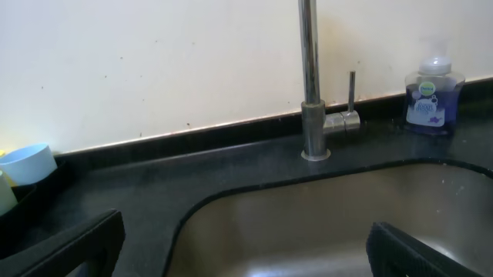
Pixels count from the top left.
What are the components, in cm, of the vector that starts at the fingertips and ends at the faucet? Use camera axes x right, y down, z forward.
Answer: [11.9, -5.4, 29.2]
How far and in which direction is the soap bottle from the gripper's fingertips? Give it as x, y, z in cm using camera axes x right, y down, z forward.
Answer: [29.6, -12.0, 29.3]
